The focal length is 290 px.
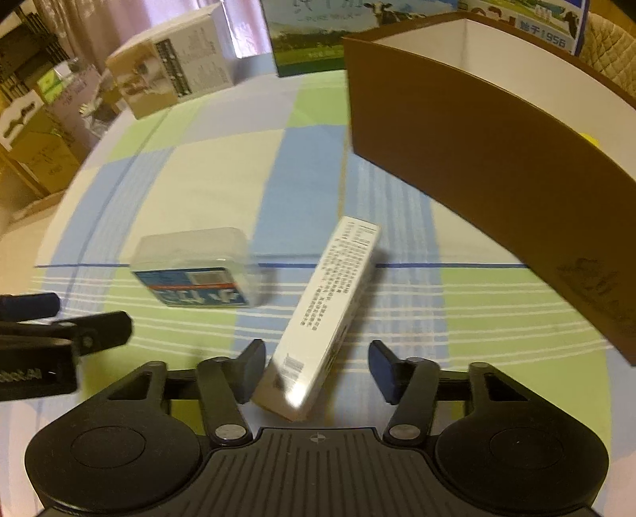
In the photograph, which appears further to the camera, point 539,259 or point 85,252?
point 85,252

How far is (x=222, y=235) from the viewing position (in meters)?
0.180

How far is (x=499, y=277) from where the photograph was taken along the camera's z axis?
0.640ft

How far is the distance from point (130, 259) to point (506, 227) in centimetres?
33.0

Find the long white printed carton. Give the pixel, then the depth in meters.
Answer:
(334,310), 0.157 meters

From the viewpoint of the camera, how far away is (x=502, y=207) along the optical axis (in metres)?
0.179

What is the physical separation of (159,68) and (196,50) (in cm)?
6.5

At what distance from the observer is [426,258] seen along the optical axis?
0.211m

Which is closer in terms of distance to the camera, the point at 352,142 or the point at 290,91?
the point at 352,142

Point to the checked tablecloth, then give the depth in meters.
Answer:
[223,186], 0.273 meters

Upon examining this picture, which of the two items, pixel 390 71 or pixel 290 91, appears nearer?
pixel 390 71

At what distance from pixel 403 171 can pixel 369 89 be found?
77 mm

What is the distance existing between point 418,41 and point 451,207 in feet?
0.591

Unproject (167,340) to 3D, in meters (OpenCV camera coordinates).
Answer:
(-0.115, 0.050, 0.205)

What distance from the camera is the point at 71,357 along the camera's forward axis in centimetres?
7.4

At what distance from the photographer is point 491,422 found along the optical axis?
55 millimetres

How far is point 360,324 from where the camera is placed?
19.5 centimetres

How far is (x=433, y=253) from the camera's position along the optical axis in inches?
8.35

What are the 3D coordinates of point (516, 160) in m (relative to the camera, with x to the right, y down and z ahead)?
(0.122, -0.071, 0.143)
